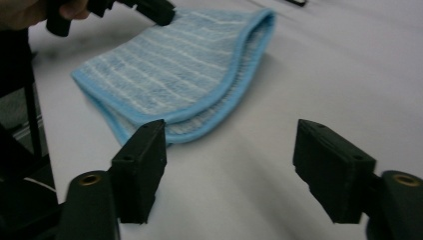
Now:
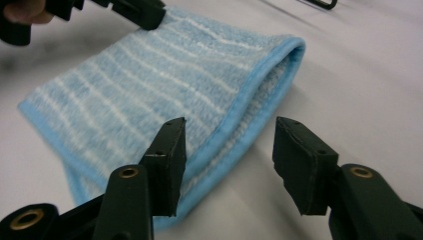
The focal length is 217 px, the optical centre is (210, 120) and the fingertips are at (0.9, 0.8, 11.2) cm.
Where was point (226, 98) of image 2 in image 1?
[226, 59]
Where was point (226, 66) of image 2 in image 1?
[223, 42]
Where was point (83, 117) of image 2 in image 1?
[127, 82]
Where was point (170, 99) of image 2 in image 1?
[191, 71]
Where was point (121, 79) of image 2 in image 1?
[148, 57]
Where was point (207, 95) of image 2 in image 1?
[214, 63]
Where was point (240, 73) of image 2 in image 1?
[232, 41]
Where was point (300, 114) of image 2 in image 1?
[279, 79]
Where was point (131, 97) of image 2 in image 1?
[161, 69]
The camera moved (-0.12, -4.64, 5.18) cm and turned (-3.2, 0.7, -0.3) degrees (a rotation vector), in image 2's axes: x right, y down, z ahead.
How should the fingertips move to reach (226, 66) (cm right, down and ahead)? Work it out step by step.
Match in image 1: (223, 42)
Lens distortion: small
Without the rotation = (223, 42) rotated by (3.2, -0.7, 0.3) degrees = (221, 28)
Parallax in y = 28 - 66 = -38 px
Pixels from centre = 28 - 120 = -92 px
Depth = (focal length * move down - pixels from centre * move ahead) / parallax = (217 * (-4.64) - (-92) * 5.18) / (-38) = (-1006.88 - (-476.56)) / (-38) = -530.32 / (-38) = 14.0 cm
Right of the camera = (x - centre x) * depth / focal length = (226 - 210) * 14.0 / 217 = 1.0 cm
Down from the camera = (y - centre y) * depth / focal length = (66 - 120) * 14.0 / 217 = -3.5 cm
Offset = (right, down, depth) - fingertips = (1.0, -3.5, 14.0) - (0.9, 0.8, 11.2) = (0.1, -4.3, 2.8) cm
Between the fingers? no
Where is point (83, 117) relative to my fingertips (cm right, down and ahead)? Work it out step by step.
Match in image 1: (127, 82)
Lens distortion: small
Without the rotation = (127, 82) rotated by (3.2, -0.7, 0.3) degrees = (123, 69)
Parallax in y = 69 - 117 = -48 px
Pixels from centre = 69 - 120 = -51 px
Depth = (focal length * move down - pixels from centre * move ahead) / parallax = (217 * (-4.64) - (-51) * 5.18) / (-48) = (-1006.88 - (-264.18)) / (-48) = -742.7 / (-48) = 15.5 cm
Right of the camera = (x - centre x) * depth / focal length = (83 - 210) * 15.5 / 217 = -9.1 cm
Down from the camera = (y - centre y) * depth / focal length = (117 - 120) * 15.5 / 217 = -0.2 cm
Offset = (right, down, depth) - fingertips = (-9.1, -0.2, 15.5) - (0.9, 0.8, 11.2) = (-10.0, -1.0, 4.3) cm
Between the fingers? no
